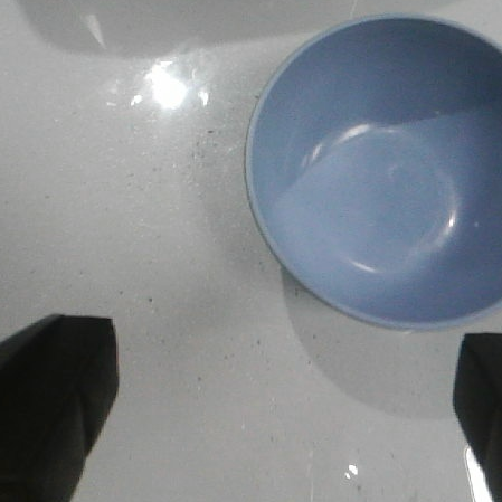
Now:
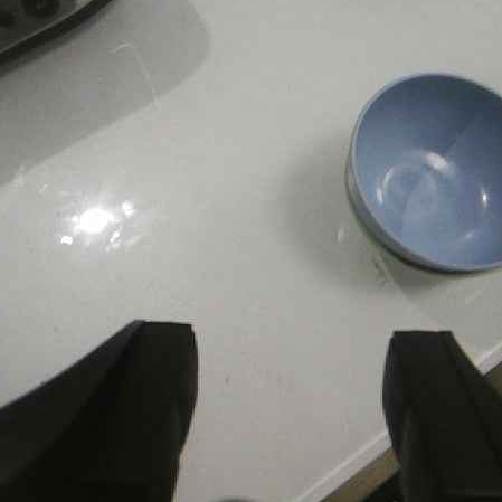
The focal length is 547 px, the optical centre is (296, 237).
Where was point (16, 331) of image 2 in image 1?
[101, 276]
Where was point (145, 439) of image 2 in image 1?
on the gripper
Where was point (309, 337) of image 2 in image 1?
hidden
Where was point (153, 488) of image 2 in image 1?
on the gripper
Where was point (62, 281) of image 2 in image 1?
[185, 231]
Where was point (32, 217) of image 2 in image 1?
[175, 123]
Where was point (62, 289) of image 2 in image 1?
[181, 242]
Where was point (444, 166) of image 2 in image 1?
out of view
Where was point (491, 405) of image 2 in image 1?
on the gripper
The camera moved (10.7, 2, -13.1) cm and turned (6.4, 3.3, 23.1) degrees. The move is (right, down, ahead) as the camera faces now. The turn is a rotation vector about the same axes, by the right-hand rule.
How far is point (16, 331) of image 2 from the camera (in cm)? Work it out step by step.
Same point in image 1: (101, 276)
Lens distortion: small
With the camera's turn undone = (101, 276) rotated by (-6.4, -3.3, -23.1) degrees = (106, 422)
Shift in y = 422 - 331 = 91 px
Pixels from centre = 422 - 237 = 185 px
Depth = (focal length * move down - pixels from centre * move ahead) / shift = (547 * 2 - 185 * (-13.1)) / 91 = (1094 - (-2423.5)) / 91 = 3517.5 / 91 = 38.7 cm
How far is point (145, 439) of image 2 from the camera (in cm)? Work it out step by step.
Same point in image 1: it moves with the camera, so can't triangulate
Depth ~ 8.3 cm
